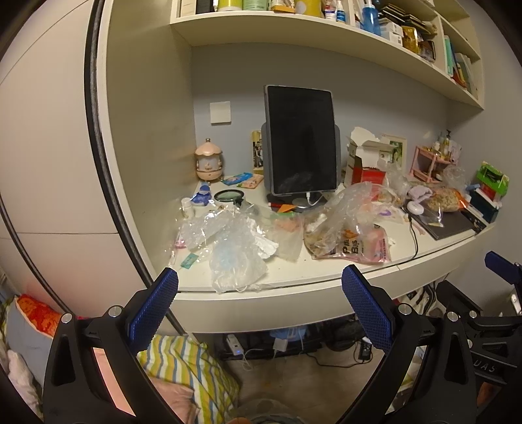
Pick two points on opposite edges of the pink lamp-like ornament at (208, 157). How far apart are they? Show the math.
Real size ≈ 17.9 cm
Endpoints: (207, 138), (210, 182)
Size in the image = √((210 - 207)² + (182 - 138)²) = 44 px
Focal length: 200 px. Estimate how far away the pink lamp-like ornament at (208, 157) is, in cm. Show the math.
Depth = focal length × real size / size in the image = 200 × 17.9 / 44 = 81.4 cm
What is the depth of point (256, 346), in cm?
77.3
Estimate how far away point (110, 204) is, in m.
0.319
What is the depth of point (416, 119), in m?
0.804
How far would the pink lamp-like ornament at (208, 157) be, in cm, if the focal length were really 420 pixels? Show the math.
Depth = focal length × real size / size in the image = 420 × 17.9 / 44 = 170.9 cm
